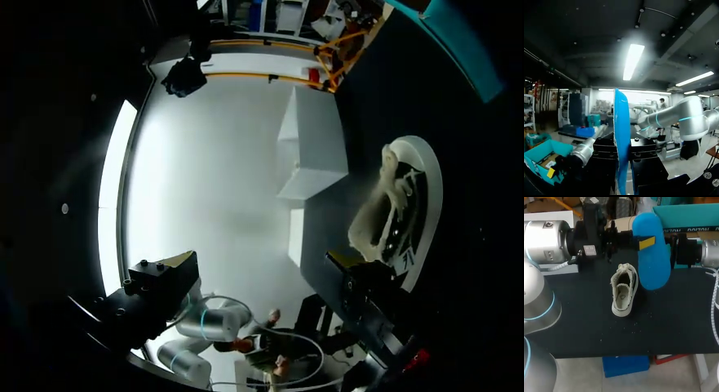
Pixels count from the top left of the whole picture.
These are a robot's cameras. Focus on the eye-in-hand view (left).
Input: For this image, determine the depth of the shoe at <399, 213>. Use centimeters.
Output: The camera is 15.5 centimeters from the shoe at <399, 213>.
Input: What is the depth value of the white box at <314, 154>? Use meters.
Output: About 0.416 meters from the camera.
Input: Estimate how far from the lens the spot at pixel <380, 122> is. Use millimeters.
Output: Looks like 272 millimeters.
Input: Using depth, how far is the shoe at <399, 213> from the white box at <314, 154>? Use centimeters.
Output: Roughly 29.0 centimeters.
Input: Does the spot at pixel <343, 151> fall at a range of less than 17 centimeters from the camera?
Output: no
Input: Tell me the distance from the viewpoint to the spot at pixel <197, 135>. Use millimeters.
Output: 1744 millimeters or so.
